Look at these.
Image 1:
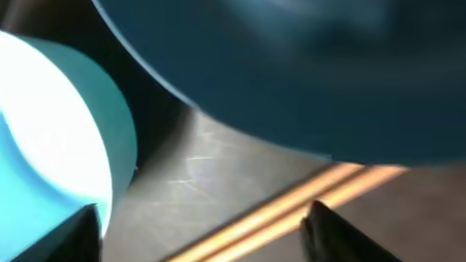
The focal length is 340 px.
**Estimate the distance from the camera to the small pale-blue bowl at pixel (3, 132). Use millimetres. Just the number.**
187

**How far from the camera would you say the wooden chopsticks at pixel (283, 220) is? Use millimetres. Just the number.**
174

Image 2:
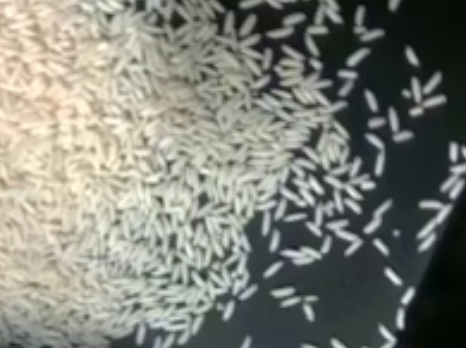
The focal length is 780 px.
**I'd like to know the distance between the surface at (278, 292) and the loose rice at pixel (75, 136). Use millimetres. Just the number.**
72

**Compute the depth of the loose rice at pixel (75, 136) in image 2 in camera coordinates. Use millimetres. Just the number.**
212

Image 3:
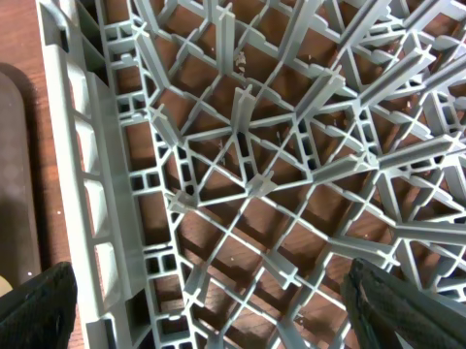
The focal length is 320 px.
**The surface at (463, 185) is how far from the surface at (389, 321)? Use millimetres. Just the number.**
229

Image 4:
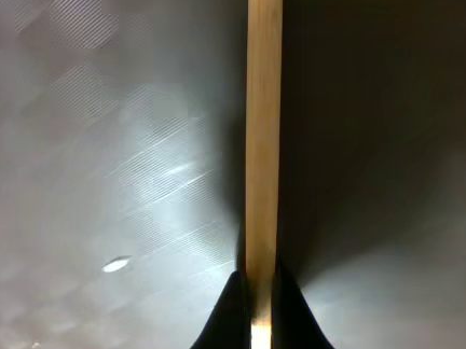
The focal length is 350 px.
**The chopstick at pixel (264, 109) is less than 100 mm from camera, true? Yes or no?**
Yes

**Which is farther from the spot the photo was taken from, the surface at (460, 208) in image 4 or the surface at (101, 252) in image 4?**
surface at (101, 252) in image 4

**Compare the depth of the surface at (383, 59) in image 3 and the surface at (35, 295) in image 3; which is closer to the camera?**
surface at (35, 295) in image 3

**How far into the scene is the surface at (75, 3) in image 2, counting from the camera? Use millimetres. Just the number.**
205

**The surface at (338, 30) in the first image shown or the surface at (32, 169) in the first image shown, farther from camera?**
surface at (32, 169) in the first image shown

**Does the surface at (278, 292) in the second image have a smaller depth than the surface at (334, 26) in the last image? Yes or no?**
No

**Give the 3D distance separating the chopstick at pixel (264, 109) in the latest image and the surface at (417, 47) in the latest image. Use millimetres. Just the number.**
33

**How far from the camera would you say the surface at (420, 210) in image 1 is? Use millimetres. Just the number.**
161

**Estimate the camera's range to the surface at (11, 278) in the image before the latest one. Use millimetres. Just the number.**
249

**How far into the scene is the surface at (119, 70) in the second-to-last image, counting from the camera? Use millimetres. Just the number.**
271

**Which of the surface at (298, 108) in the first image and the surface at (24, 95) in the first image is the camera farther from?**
surface at (24, 95) in the first image

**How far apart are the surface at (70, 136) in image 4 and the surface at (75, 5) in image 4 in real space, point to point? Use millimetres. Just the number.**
31

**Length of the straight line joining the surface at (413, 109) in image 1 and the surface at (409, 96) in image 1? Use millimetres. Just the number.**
7

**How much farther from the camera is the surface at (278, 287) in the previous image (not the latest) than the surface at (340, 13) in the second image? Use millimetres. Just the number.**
48

